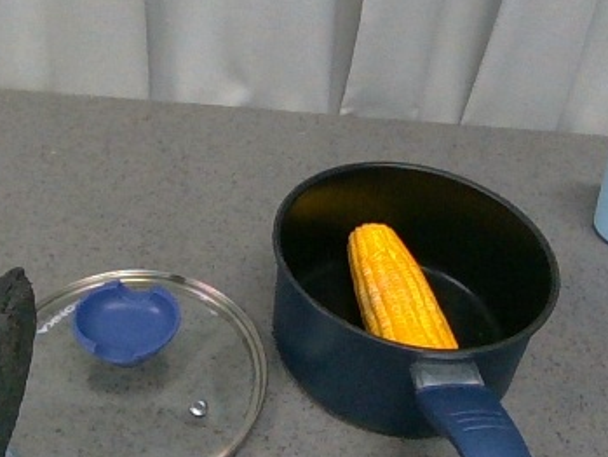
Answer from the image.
Please tell me the depth of the spot at (580, 143) as seen from the camera. [cm]
71.5
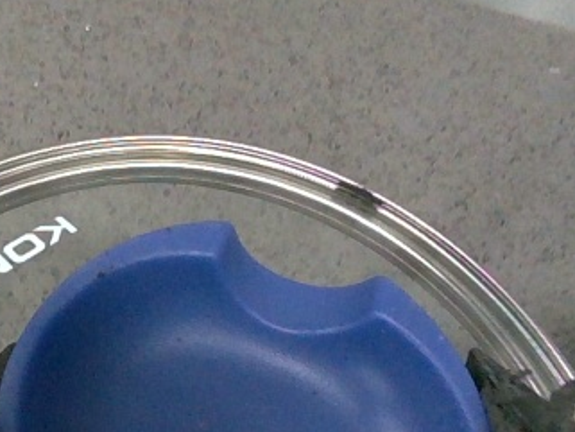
Please tell me the depth of the spot at (126, 364) as seen from the camera. [cm]
8.9
